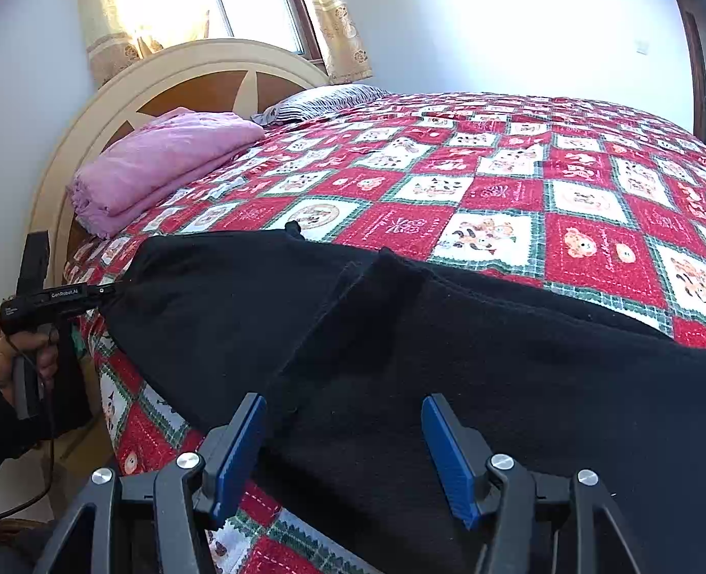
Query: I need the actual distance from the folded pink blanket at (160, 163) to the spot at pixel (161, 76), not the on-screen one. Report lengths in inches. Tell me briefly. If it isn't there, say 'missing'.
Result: About 24.4 inches.
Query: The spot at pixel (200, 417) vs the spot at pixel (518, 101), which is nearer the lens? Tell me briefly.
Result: Closer: the spot at pixel (200, 417)
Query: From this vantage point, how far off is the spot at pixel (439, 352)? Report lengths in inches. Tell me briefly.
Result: Its depth is about 5.4 inches.
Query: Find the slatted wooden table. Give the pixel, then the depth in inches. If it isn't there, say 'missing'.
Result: missing
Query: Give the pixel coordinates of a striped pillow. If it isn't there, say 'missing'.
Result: (319, 99)
